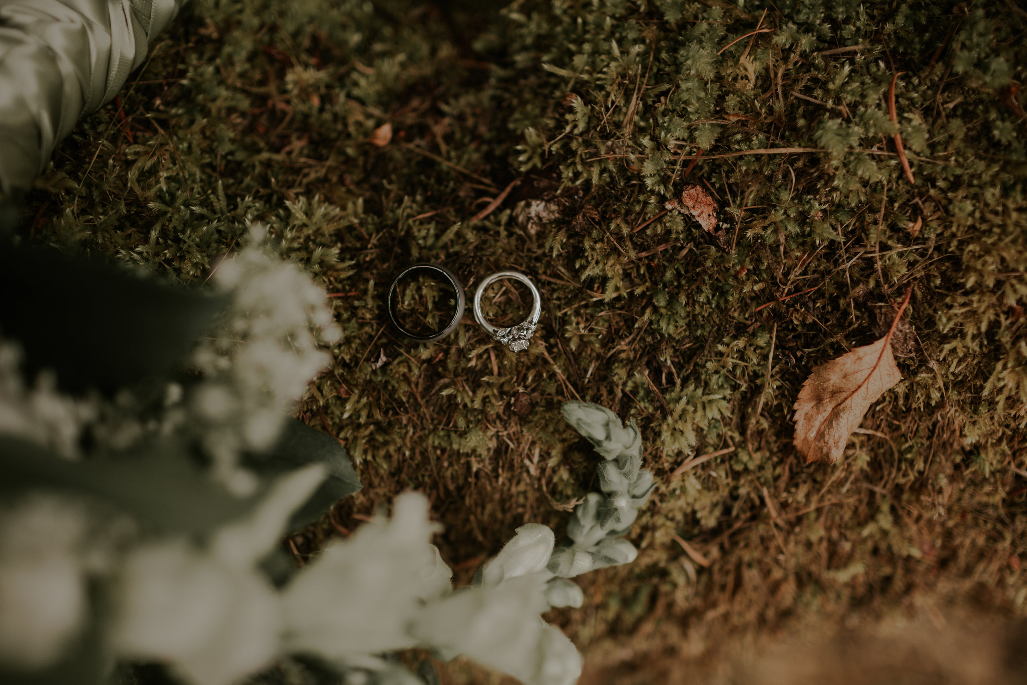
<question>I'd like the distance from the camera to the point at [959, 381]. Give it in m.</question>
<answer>Looks like 0.194 meters.</answer>
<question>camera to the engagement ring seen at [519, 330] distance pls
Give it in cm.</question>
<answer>Its depth is about 19.4 centimeters.</answer>
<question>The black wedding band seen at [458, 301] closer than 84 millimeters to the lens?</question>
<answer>no</answer>
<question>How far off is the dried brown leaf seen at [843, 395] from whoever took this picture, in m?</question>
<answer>The depth is 0.190 meters.</answer>
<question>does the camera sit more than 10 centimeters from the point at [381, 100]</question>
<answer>yes</answer>
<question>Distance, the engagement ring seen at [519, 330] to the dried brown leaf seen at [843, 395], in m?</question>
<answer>Estimated: 0.094 meters.</answer>
